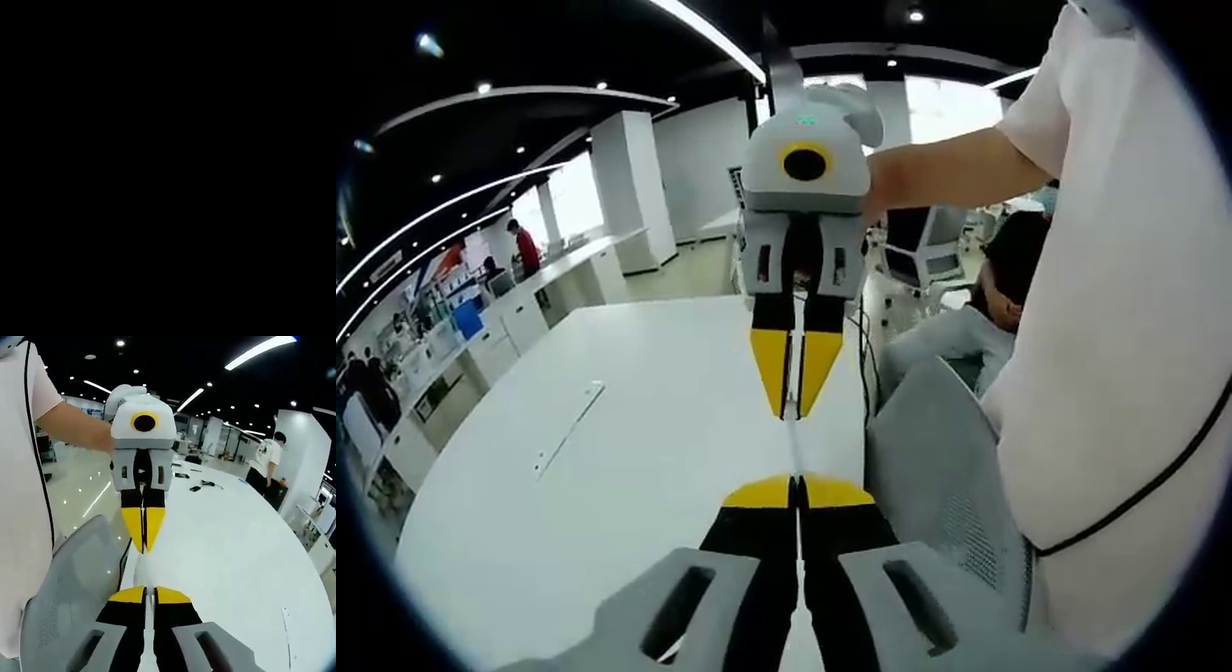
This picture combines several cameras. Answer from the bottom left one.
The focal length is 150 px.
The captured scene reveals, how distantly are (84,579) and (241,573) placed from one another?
0.508 m

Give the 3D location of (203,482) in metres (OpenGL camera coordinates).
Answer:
(0.284, 0.172, -1.154)

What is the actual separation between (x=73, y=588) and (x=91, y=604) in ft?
0.202

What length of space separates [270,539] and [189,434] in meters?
6.653

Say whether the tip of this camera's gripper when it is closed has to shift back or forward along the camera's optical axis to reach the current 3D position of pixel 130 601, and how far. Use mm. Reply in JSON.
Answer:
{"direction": "back", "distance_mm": 49}

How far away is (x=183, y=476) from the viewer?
1.195m

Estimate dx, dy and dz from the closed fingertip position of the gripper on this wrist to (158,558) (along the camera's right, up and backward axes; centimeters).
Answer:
(-2.3, -10.6, -32.5)

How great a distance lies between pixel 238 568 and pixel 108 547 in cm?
46.1

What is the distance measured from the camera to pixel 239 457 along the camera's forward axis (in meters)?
6.459

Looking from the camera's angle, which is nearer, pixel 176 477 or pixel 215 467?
pixel 176 477

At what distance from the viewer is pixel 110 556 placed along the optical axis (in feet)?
1.194

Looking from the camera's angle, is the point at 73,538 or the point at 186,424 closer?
the point at 73,538

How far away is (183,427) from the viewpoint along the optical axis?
621.1cm

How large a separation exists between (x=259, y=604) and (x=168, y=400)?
704.5 cm

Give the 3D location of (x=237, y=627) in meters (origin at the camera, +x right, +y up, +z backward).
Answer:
(0.215, -0.337, -0.273)

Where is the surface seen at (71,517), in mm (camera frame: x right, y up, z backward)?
(-1415, -182, -1847)

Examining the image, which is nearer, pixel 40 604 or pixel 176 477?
pixel 40 604

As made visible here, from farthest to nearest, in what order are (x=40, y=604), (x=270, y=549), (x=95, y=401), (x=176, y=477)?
(x=95, y=401)
(x=176, y=477)
(x=270, y=549)
(x=40, y=604)

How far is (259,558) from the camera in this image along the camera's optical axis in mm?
540

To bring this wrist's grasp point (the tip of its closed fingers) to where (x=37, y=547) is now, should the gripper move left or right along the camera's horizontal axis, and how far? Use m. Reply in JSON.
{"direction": "left", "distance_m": 0.189}

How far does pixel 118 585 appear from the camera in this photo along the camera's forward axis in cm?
34.3

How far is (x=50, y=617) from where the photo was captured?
0.128 meters

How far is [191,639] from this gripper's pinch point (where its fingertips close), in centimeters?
8.4

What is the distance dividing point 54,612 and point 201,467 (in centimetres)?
173.9

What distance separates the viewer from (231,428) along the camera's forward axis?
19.447 feet

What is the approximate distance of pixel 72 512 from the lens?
76.89 inches

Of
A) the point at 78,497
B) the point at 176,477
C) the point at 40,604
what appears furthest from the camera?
the point at 78,497
